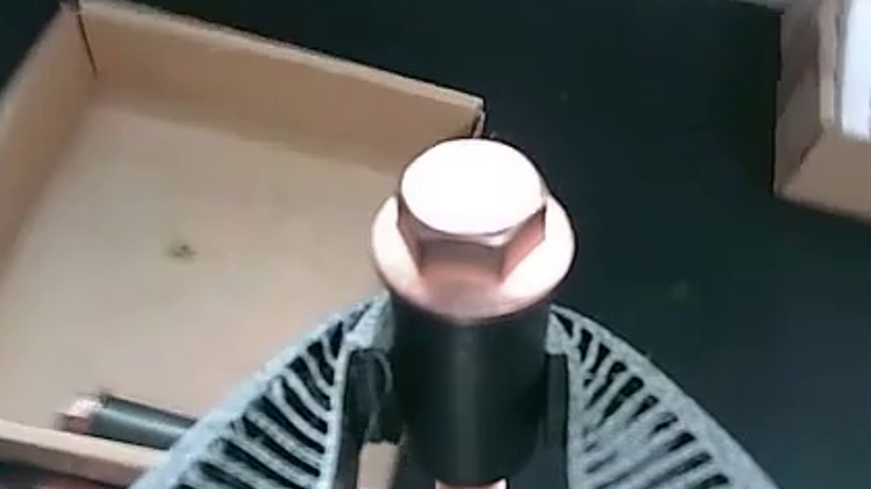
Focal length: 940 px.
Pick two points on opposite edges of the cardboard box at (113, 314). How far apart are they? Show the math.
True span: about 16.0 cm
Edge pixels: (23, 461), (279, 47)
Span in pixels = sqrt((279 - 23)^2 + (461 - 47)^2) = 487 px
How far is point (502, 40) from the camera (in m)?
0.424
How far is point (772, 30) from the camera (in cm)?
44.1
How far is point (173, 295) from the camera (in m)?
0.335
